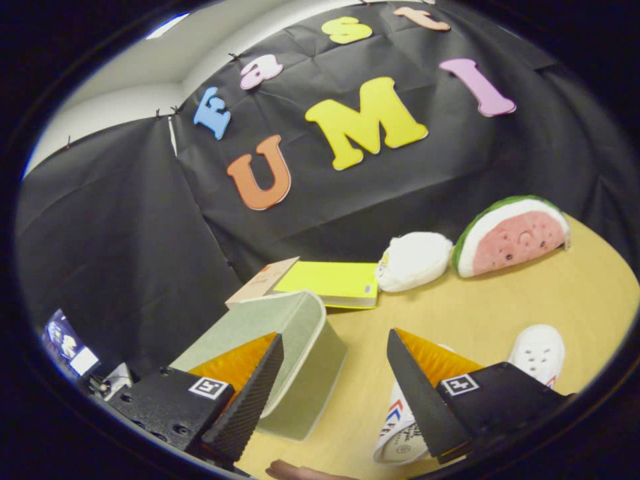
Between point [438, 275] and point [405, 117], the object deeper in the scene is point [405, 117].
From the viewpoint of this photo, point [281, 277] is 58.0 cm away.
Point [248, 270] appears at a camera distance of 104.7 cm.
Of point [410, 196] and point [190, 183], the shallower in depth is point [410, 196].
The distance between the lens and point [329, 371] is 26.9 cm.
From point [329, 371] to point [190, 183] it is 116.5 cm.
